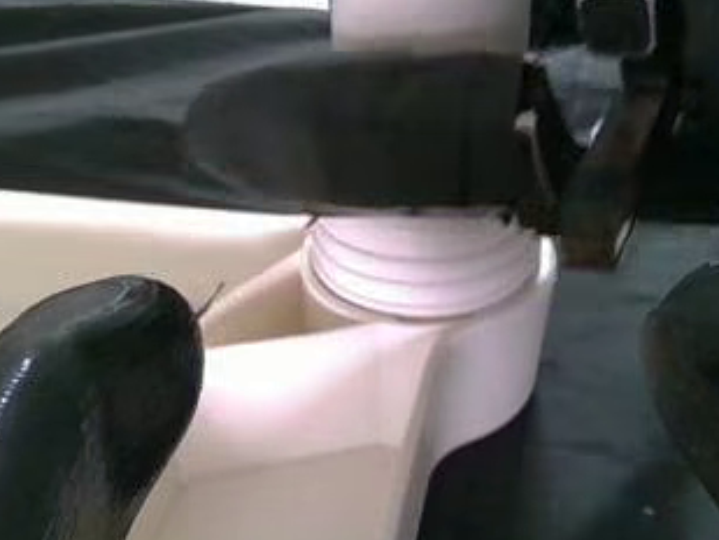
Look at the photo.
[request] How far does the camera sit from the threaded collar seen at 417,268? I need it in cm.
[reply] 18.6
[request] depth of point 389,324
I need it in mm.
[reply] 195
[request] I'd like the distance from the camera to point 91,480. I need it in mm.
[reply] 72
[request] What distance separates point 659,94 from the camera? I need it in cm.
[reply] 15.0
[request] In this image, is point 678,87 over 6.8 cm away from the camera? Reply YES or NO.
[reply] YES
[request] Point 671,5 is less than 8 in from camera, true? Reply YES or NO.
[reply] YES
